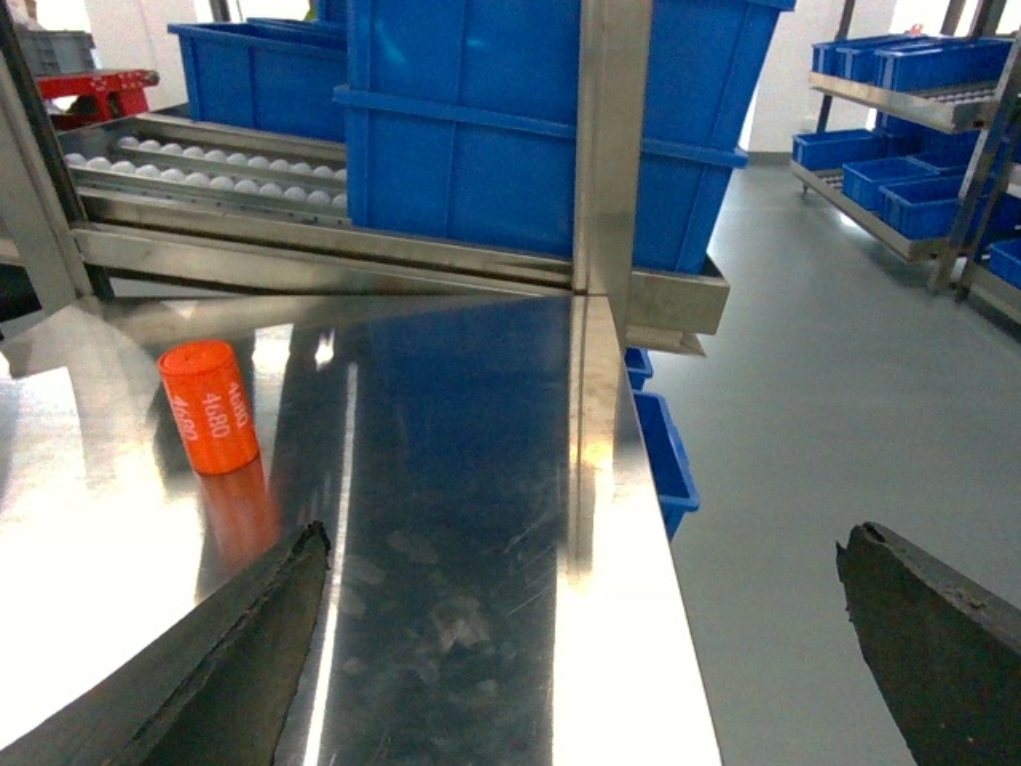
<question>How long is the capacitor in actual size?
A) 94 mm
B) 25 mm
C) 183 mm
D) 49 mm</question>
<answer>A) 94 mm</answer>
